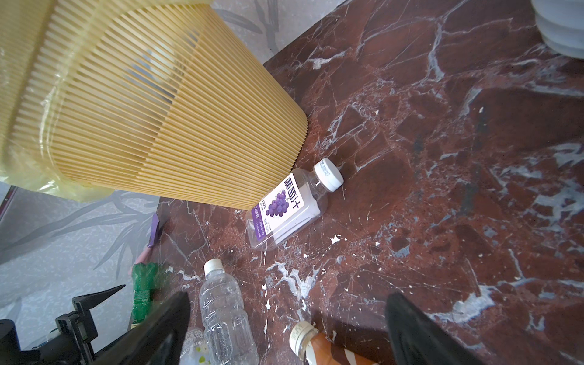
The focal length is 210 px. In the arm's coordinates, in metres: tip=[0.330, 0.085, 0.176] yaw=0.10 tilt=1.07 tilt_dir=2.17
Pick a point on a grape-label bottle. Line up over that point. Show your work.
Grape-label bottle: at (290, 207)
Spot straight below the gripper: (389, 289)
Offset right in the picture ≈ -0.093 m
Offset up in the picture ≈ 0.092 m
Picture right, in the arm's axes = (cos(yaw), sin(yaw)) = (cos(0.10), sin(0.10)) = (0.995, 0.100)
Picture up, in the arm's axes = (-sin(yaw), cos(yaw)) = (-0.100, 0.995)
Move = offset right × picture right + offset up × picture up = -0.093 × (0.995, 0.100) + 0.092 × (-0.100, 0.995) = (-0.102, 0.082) m
Target = tip + move = (0.330, 0.085) + (-0.102, 0.082) = (0.228, 0.167) m
Distance to move = √((-0.102)² + 0.082²) = 0.131 m
Lined up before moving (within 0.02 m)? 0.131 ≥ 0.02, so no
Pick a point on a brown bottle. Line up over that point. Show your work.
Brown bottle: at (311, 346)
Spot straight below the gripper: (389, 289)
Offset right in the picture ≈ -0.077 m
Offset up in the picture ≈ -0.051 m
Picture right, in the arm's axes = (cos(yaw), sin(yaw)) = (cos(0.10), sin(0.10)) = (0.995, 0.100)
Picture up, in the arm's axes = (-sin(yaw), cos(yaw)) = (-0.100, 0.995)
Move = offset right × picture right + offset up × picture up = -0.077 × (0.995, 0.100) + (-0.051) × (-0.100, 0.995) = (-0.072, -0.058) m
Target = tip + move = (0.330, 0.085) + (-0.072, -0.058) = (0.258, 0.027) m
Distance to move = √((-0.072)² + (-0.058)²) = 0.092 m
Lined up before moving (within 0.02 m)? 0.092 ≥ 0.02, so no
